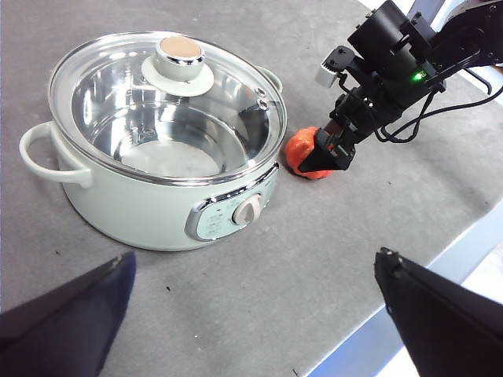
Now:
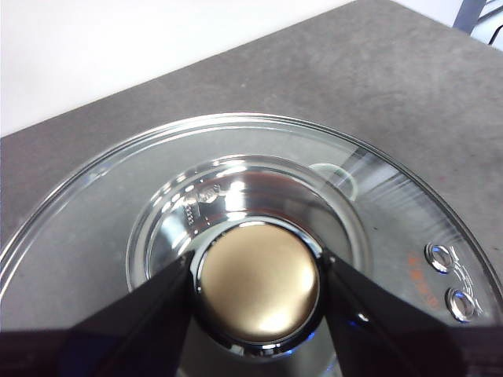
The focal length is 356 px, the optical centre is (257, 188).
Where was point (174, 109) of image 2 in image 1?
[121, 22]
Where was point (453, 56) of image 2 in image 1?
hidden
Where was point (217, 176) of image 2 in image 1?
out of view
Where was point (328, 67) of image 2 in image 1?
[278, 25]
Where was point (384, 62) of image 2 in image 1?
[327, 33]
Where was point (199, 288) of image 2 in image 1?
moved
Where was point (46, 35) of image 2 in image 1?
out of view
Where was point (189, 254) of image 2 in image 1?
moved
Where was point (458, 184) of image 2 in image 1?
hidden
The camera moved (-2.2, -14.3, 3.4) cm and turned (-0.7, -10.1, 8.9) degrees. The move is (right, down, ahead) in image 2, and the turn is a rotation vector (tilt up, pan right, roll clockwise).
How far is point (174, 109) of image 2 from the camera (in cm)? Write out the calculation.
In image 1: (121, 22)
Lens distortion: small
Without the rotation = (121, 22) rotated by (0.7, 10.1, -8.9) degrees = (166, 43)
Parallax in y = 43 - 109 = -66 px
Pixels from centre = 43 - 188 = -145 px
Depth = (focal length × move down - pixels from centre × move ahead) / parallax = (356 × (-14.3) - (-145) × 3.4) / (-66) = (-5090.8 - (-493)) / (-66) = -4597.8 / (-66) = 69.7 cm
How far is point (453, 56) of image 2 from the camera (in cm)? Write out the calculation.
In image 1: hidden, so can't triangulate
Depth ≈ 82.6 cm
